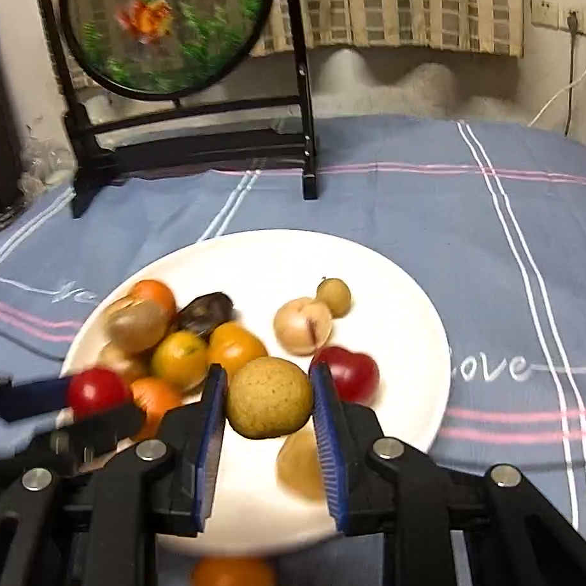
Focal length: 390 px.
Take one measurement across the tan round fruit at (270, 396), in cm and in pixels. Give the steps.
Physical span ≈ 2.5 cm
Edges: (270, 355), (270, 438)
Span in pixels = 438 - 355 = 83 px
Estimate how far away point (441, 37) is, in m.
0.72
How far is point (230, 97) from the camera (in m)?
1.09
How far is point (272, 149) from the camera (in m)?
0.49
